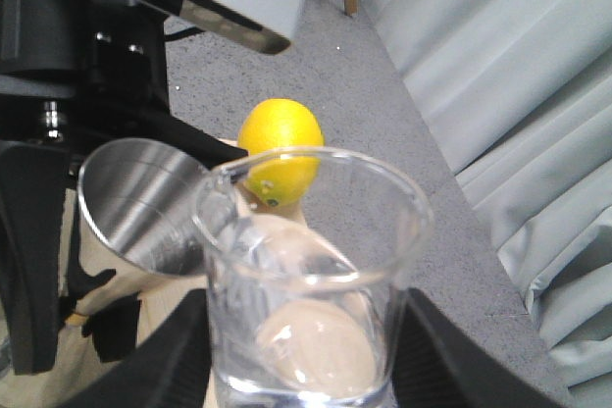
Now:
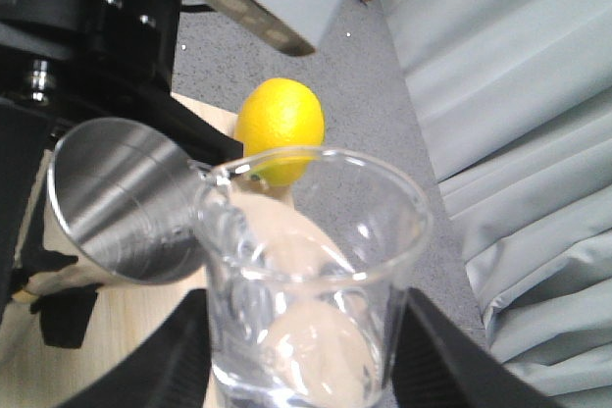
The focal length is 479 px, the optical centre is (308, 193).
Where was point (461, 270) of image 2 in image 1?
[494, 258]
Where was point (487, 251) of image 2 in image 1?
[517, 234]
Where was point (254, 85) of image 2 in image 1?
[250, 111]
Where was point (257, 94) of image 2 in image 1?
[252, 118]
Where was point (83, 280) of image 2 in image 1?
moved
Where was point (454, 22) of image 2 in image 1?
[441, 16]
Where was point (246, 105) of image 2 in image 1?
[243, 130]
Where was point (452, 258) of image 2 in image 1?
[482, 247]
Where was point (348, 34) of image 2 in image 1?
[338, 48]
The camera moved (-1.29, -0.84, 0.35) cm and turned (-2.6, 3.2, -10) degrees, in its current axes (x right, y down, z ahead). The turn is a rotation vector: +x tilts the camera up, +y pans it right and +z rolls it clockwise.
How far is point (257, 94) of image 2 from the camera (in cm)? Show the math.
Same point in image 1: (252, 118)
Lens distortion: small
Corrected for the turn = (252, 118) rotated by (2.6, -3.2, 10) degrees = (240, 84)
Parallax in x = 240 - 257 = -17 px
Pixels from centre = 240 - 308 = -68 px
Depth = (focal length * move right - pixels from centre * move ahead) / parallax = (479 * (-1.29) - (-68) * 0.35) / (-17) = (-617.91 - (-23.8)) / (-17) = -594.11 / (-17) = 34.9 cm
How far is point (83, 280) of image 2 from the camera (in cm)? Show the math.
Same point in image 1: it moved, so can't triangulate
Depth ≈ 13.0 cm
